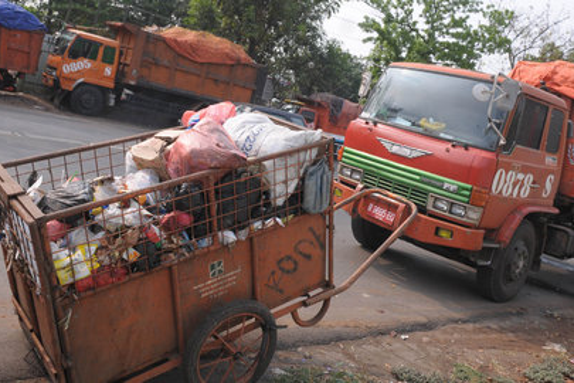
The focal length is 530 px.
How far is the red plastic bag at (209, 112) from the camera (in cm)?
374.0
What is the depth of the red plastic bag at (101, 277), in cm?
252.1
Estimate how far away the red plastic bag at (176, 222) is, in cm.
276.8
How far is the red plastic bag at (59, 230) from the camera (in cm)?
253.1
